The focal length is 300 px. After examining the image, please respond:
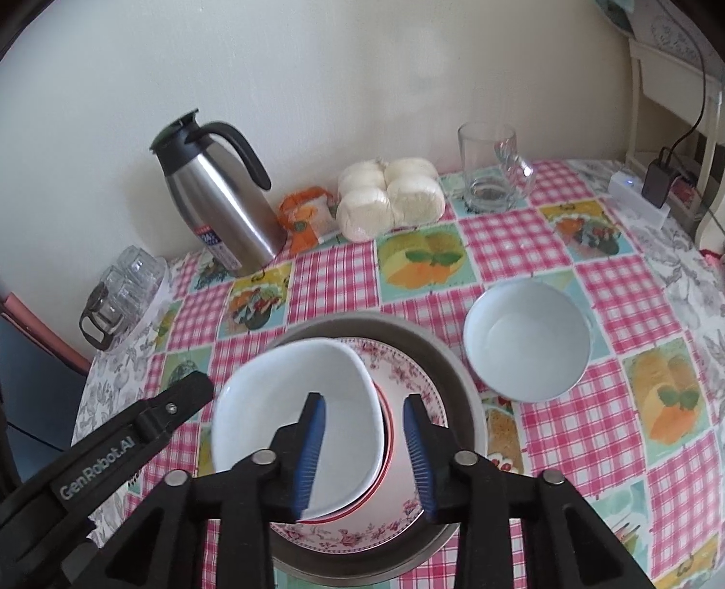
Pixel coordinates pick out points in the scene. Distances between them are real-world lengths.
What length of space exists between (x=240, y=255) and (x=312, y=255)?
0.381ft

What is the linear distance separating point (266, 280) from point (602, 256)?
475 millimetres

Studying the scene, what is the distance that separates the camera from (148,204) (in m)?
0.519

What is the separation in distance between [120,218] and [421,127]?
2.278 feet

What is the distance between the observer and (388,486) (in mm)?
197

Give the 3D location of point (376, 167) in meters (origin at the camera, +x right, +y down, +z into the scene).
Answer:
(0.021, -0.192, 0.421)

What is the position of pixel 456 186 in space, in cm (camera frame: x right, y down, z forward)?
(15.2, -17.8, 44.8)

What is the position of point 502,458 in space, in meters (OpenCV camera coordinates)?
(0.120, 0.136, 0.205)

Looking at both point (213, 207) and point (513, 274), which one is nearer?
point (513, 274)

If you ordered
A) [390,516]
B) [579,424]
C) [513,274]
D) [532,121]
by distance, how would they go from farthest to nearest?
[532,121], [513,274], [579,424], [390,516]

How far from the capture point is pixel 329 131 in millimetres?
458

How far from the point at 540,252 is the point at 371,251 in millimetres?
221

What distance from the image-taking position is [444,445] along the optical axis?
0.262 feet

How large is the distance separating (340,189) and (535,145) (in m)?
0.388

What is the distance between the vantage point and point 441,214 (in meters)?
0.388

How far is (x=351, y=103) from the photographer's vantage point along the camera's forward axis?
16.59 inches

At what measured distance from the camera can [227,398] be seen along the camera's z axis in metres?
0.172

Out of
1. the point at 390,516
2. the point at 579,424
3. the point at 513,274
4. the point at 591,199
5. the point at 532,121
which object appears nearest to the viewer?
the point at 390,516

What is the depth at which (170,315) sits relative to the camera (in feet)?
1.564

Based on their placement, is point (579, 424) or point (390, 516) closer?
point (390, 516)

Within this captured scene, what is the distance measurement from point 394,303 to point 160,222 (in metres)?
0.577

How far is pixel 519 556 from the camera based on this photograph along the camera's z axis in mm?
143
